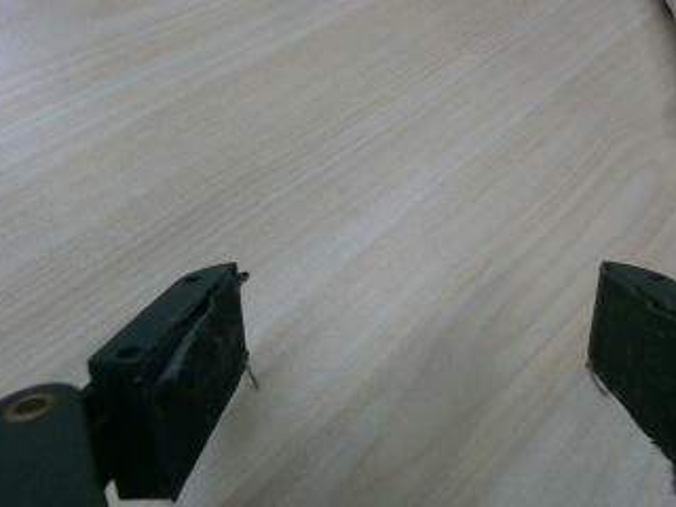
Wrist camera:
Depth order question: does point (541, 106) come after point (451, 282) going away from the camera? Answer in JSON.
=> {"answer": true}
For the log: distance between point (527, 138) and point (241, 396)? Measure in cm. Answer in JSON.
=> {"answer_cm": 12.8}
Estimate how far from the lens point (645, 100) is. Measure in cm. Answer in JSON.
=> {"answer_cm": 17.4}
